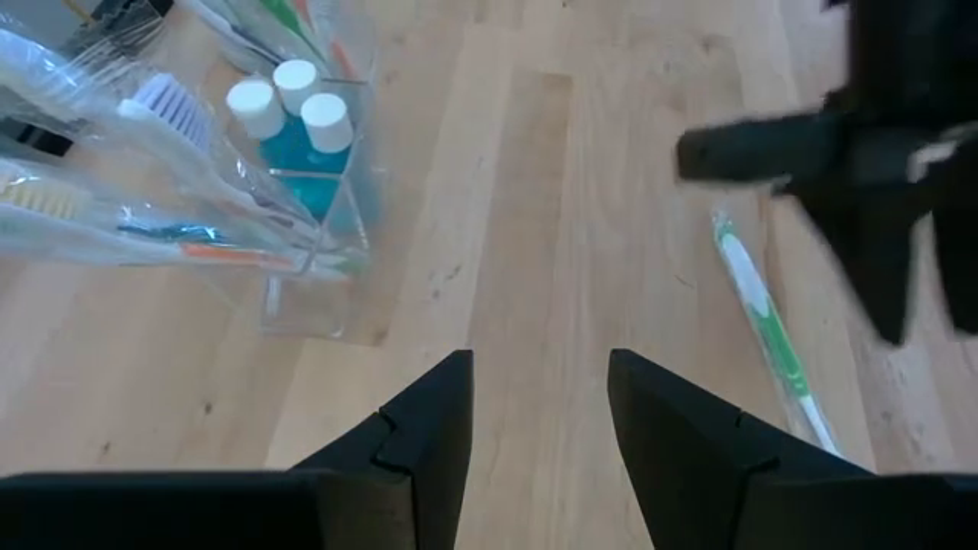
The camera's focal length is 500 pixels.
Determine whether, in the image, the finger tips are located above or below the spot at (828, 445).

above

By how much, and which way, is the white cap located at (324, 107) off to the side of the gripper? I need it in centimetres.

9.3 centimetres left

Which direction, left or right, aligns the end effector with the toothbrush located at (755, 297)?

right

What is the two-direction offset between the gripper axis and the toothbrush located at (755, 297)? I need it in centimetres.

15.6 centimetres right and 6.2 centimetres down

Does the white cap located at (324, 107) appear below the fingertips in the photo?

no

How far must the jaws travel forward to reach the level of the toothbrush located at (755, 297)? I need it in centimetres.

roughly 19.4 centimetres

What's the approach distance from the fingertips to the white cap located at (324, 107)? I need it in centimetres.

roughly 15.9 centimetres

